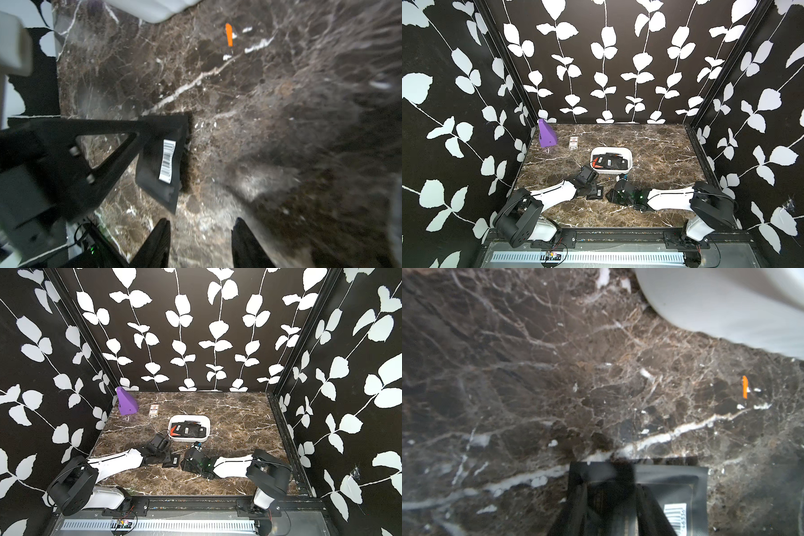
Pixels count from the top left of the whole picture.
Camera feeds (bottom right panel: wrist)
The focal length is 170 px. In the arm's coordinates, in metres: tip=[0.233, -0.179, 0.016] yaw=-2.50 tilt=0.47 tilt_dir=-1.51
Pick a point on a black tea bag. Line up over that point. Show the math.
Black tea bag: pixel (681, 486)
Spot straight below the gripper: (610, 491)
Error right in the picture ≈ 0.046 m
Error up in the picture ≈ -0.003 m
Picture right, in the arm's axes = (cos(yaw), sin(yaw)) = (cos(-2.50), sin(-2.50)) = (-0.801, -0.598)
Picture up, in the arm's axes = (-sin(yaw), cos(yaw)) = (0.598, -0.801)
Move = error right × picture right + error up × picture up = 0.046 × (-0.801, -0.598) + (-0.003) × (0.598, -0.801) = (-0.039, -0.025) m
New position = tip + move = (0.233, -0.179) + (-0.039, -0.025) = (0.194, -0.204) m
Distance to move = √((-0.039)² + (-0.025)²) = 0.046 m
Lined up already (within 0.02 m)? 0.046 ≥ 0.02, so no
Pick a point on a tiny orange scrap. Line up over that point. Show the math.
Tiny orange scrap: pixel (745, 386)
Spot straight below the gripper: (610, 491)
Error right in the picture ≈ 0.099 m
Error up in the picture ≈ 0.057 m
Picture right, in the arm's axes = (cos(yaw), sin(yaw)) = (cos(-2.50), sin(-2.50)) = (-0.801, -0.598)
Picture up, in the arm's axes = (-sin(yaw), cos(yaw)) = (0.598, -0.801)
Move = error right × picture right + error up × picture up = 0.099 × (-0.801, -0.598) + 0.057 × (0.598, -0.801) = (-0.045, -0.105) m
New position = tip + move = (0.233, -0.179) + (-0.045, -0.105) = (0.188, -0.284) m
Distance to move = √((-0.045)² + (-0.105)²) = 0.114 m
Lined up already (within 0.02 m)? 0.114 ≥ 0.02, so no
